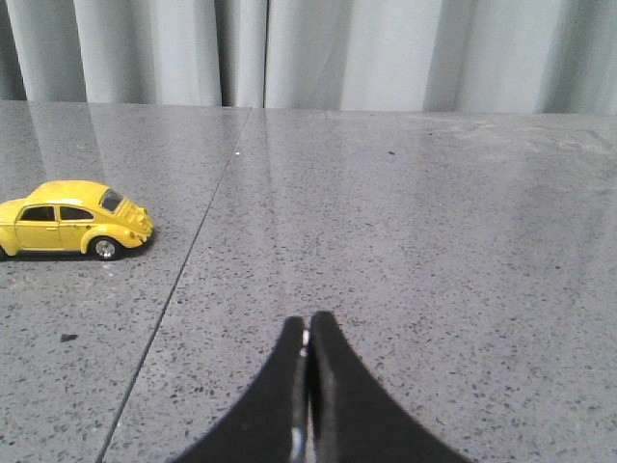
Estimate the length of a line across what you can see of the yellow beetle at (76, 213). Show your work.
Physical size ≈ 4.6 cm
Edge pixels: (76, 180), (76, 250)
Apparent size = 250 - 180 = 70 px
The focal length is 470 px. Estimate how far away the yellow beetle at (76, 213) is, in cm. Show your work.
Distance = focal length · physical size / apparent size = 470 · 4.6 / 70 = 30.9 cm
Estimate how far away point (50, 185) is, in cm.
30.8
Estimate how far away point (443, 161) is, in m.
0.492
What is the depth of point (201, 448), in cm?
6.6
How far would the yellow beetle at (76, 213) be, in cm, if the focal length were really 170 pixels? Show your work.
Distance = focal length · physical size / apparent size = 170 · 4.6 / 70 = 11.2 cm
